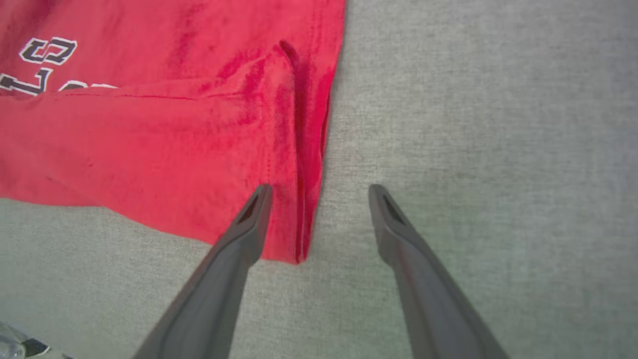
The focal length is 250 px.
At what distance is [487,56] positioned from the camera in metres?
0.112

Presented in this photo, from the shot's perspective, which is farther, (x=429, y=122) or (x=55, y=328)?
(x=55, y=328)

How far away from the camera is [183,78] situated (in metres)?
0.146

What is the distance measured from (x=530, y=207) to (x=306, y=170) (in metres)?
0.101

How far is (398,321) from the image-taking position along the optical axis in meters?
0.112

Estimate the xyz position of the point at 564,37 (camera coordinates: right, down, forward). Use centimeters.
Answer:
(11.3, -6.5, 10.6)

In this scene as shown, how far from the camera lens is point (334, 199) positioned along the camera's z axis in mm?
122

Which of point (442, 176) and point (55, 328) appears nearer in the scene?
point (442, 176)

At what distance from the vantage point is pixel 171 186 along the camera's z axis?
0.141 meters

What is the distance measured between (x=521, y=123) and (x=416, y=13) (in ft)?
0.241

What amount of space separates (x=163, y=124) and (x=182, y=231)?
6.4 centimetres

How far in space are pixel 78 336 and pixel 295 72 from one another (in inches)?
9.13

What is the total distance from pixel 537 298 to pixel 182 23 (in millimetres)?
242

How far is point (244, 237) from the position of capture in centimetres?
7.8

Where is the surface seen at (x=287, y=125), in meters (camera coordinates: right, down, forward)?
(-0.015, -0.026, 0.123)

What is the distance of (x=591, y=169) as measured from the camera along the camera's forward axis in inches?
3.87

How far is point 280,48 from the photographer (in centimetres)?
13.0

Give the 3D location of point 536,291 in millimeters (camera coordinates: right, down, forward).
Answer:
(93, 49, 100)

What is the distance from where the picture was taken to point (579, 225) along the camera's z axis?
0.321 ft

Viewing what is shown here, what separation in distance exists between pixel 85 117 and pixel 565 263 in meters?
0.278

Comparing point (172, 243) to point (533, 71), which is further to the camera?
point (172, 243)
